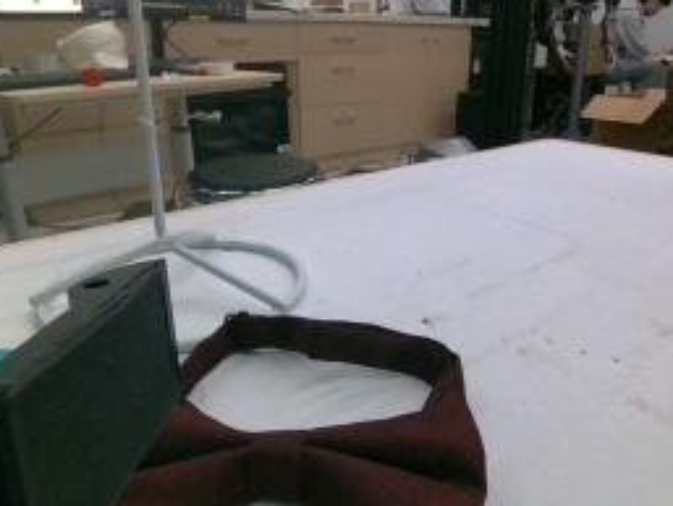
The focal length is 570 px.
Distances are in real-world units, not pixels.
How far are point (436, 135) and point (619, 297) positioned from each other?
3511 mm

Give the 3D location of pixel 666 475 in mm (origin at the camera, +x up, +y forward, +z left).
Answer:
(-74, 177, -109)

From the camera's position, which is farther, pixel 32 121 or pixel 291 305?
pixel 32 121

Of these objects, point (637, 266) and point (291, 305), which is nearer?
point (291, 305)

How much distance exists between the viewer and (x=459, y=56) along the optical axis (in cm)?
361.6

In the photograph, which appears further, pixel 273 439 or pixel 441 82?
pixel 441 82

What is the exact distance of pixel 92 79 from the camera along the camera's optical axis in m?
1.416

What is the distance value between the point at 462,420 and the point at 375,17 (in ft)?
10.699

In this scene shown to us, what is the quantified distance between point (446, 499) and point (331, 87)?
10.193 feet

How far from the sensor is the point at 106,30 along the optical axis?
170.8 cm

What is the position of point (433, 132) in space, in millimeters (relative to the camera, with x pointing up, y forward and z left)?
(784, 3661, -637)

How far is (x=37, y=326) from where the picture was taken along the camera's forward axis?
11.28 inches

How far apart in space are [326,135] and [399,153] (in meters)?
0.577

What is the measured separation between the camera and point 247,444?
174 mm

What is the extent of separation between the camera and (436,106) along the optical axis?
142.01 inches

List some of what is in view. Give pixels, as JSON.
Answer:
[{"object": "bow tie", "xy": [320, 462]}]

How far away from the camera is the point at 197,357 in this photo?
0.239 metres

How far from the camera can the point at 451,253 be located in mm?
364
